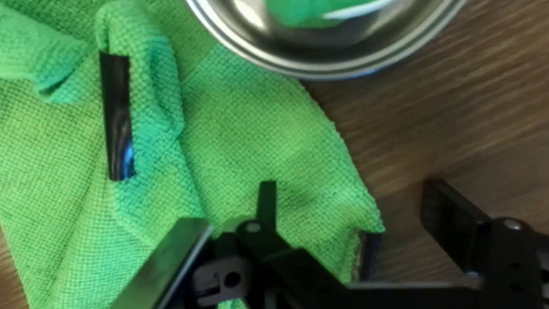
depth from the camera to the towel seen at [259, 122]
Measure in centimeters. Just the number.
15.7
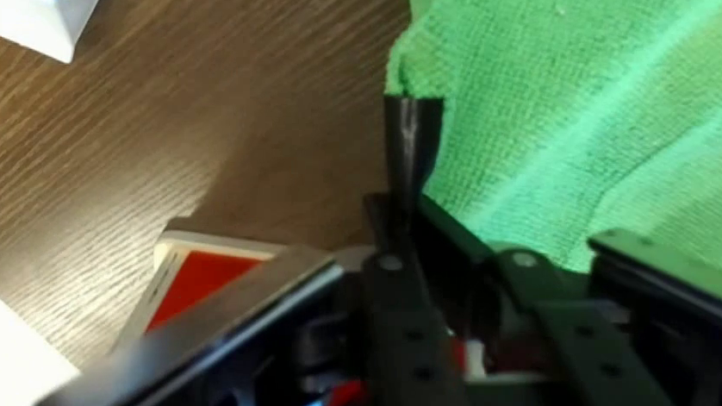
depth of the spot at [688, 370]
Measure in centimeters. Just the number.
11.3
